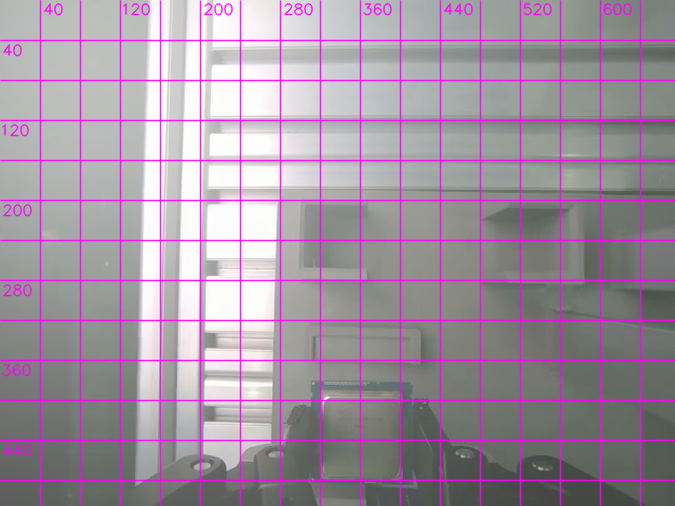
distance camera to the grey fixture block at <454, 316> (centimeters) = 21.8
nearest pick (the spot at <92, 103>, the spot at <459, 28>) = spot at <459, 28>
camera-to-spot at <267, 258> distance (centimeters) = 23.0
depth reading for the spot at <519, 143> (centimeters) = 22.8
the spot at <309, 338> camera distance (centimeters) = 20.9
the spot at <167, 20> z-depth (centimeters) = 23.7
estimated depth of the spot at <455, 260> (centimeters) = 21.9
